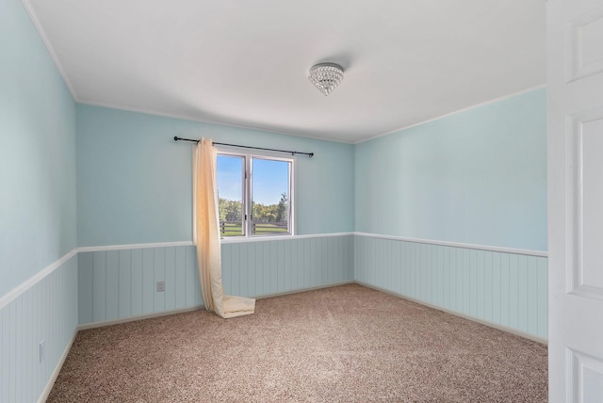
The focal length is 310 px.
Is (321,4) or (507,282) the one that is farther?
(507,282)

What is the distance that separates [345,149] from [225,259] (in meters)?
2.60

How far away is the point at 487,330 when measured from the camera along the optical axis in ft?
10.1

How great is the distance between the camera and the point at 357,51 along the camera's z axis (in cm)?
217

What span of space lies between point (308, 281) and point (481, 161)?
9.12ft

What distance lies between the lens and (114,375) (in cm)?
230

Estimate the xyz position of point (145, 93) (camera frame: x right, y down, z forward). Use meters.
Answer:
(-1.52, -1.05, 2.98)

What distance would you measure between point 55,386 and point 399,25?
11.0ft

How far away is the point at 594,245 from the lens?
963mm

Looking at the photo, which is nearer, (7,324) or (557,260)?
(557,260)

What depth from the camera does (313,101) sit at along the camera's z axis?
320 cm

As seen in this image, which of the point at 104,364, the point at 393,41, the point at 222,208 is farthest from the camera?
the point at 222,208

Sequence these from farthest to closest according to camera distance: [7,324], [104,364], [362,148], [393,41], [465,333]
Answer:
[362,148]
[465,333]
[104,364]
[393,41]
[7,324]

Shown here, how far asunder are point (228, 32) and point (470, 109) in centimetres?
274

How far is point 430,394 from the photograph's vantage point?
6.70 feet

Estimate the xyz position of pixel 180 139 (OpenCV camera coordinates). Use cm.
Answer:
(-145, -74, 367)

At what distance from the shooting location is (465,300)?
11.2 ft

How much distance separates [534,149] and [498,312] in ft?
5.37

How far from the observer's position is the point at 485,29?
191cm

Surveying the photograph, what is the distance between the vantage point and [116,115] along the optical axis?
11.0ft

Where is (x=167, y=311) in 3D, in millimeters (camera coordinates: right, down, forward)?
(-1567, 1281, 3574)

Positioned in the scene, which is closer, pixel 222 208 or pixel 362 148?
pixel 222 208

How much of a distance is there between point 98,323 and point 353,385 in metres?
2.71
